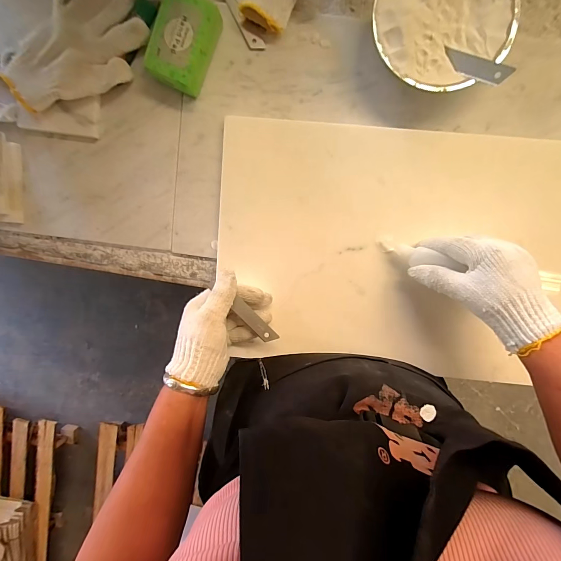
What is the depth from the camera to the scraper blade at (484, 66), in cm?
33.0
